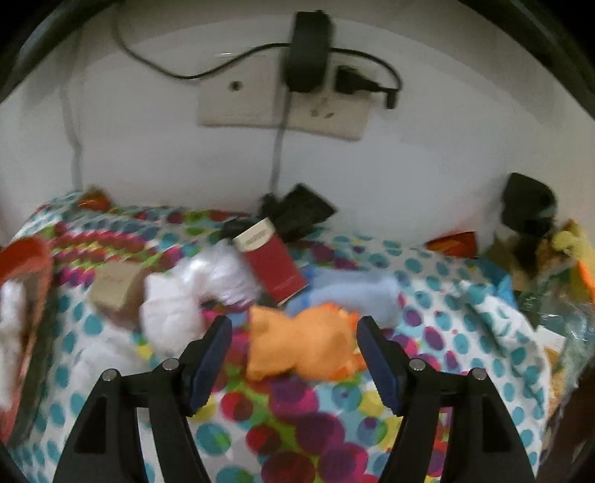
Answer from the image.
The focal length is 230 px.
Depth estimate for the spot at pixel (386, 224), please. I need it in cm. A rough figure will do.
29 cm
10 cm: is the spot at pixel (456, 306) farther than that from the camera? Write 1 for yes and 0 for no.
1
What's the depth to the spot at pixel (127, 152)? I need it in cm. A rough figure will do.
21 cm
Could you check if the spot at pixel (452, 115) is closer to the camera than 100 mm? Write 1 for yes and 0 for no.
0
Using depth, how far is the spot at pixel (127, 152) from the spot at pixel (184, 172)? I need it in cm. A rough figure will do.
9 cm
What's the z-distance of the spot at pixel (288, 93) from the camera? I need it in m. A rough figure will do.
0.18 m
